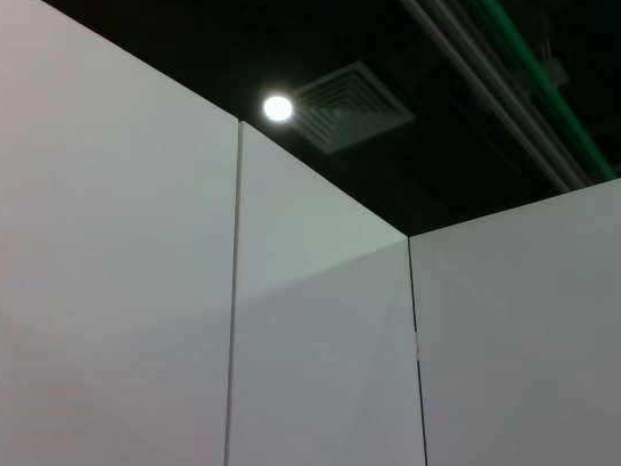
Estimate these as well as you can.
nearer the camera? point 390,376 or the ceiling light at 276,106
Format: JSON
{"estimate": "point 390,376"}
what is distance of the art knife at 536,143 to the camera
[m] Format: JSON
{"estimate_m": null}
